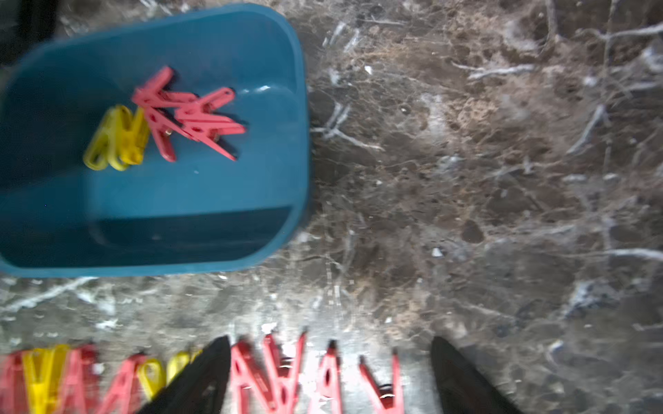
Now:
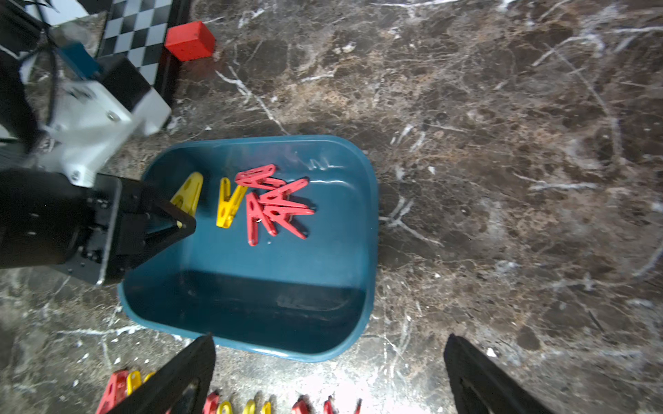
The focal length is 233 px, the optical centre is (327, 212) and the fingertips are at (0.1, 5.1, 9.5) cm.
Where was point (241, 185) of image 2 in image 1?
[141, 106]
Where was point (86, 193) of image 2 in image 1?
out of view
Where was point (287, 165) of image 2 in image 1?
[202, 74]
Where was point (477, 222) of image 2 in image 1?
[418, 119]
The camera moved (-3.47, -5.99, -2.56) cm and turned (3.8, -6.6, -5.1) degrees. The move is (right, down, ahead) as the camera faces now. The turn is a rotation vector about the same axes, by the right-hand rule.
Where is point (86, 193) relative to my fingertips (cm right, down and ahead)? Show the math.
In image 1: out of view, so can't triangulate
Depth by eye ≈ 15.3 cm
Right of the camera = (x − centre x) × depth / focal length = (86 − 327) × 15.3 / 233 = -15.8 cm
Down from the camera = (y − centre y) × depth / focal length = (193 − 212) × 15.3 / 233 = -1.2 cm
Offset = (right, down, depth) − fingertips = (-15.8, -1.2, 15.3) − (0.1, 5.1, 9.5) = (-15.9, -6.3, 5.8) cm
Would the fingertips close on that exact spot? no
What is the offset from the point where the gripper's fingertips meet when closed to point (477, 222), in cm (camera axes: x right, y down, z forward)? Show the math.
In image 1: (418, 119)
Lens distortion: small, but non-square pixels can throw off triangulation
Depth by eye ≈ 21.6 cm
Right of the camera = (x − centre x) × depth / focal length = (477 − 327) × 21.6 / 233 = 13.9 cm
Down from the camera = (y − centre y) × depth / focal length = (222 − 212) × 21.6 / 233 = 0.9 cm
Offset = (right, down, depth) − fingertips = (13.9, 0.9, 21.6) − (0.1, 5.1, 9.5) = (13.8, -4.2, 12.1) cm
Would the fingertips close on that exact spot? no
